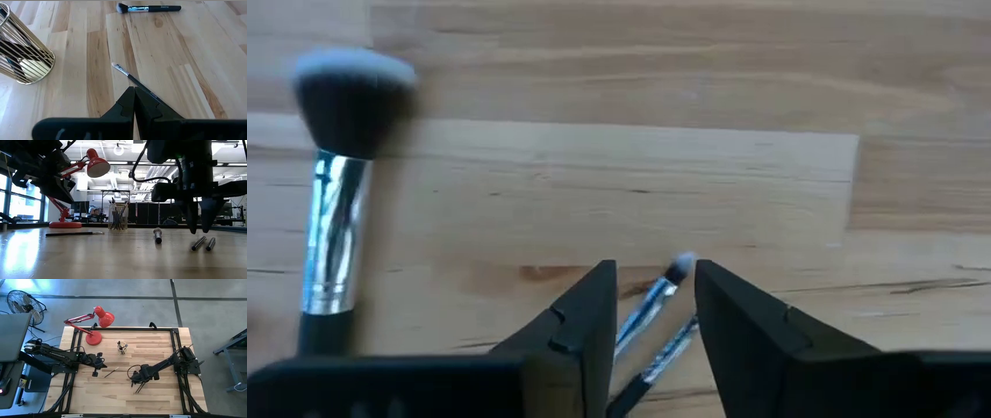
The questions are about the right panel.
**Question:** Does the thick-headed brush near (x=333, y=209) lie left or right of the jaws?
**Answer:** left

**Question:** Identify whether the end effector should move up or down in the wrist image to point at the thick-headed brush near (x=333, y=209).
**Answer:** up

